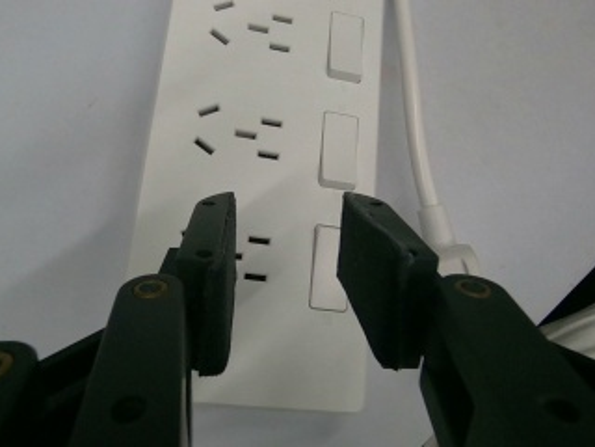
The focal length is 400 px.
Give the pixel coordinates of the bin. I don't see the bin anywhere in the frame.
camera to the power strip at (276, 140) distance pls It's roughly 14.7 centimeters from the lens.
